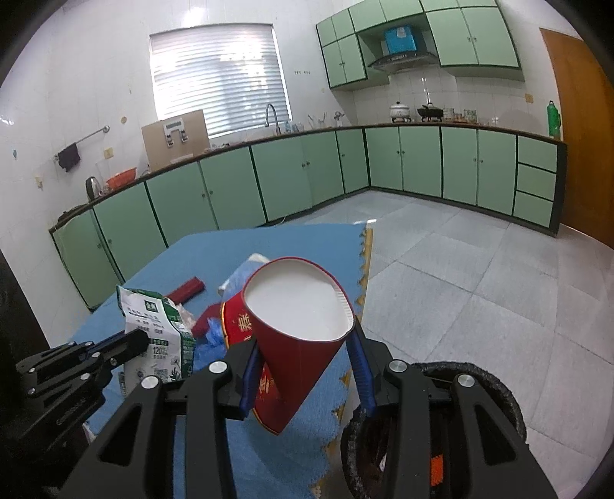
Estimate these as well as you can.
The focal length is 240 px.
**Distance of point (419, 125) from the lens? Measure in metres.**
1.75 m

**Distance of point (194, 118) from the lens? Measure in metres.**
1.52 m

**Distance of the crushed red paper cup seen at (296, 323) from the lens? Measure in metres.**
0.09 m

**Distance of point (144, 285) from the lens? Measure in metres.**
0.45 m

**Distance of point (222, 392) from the lens? Measure in metres.**
0.07 m

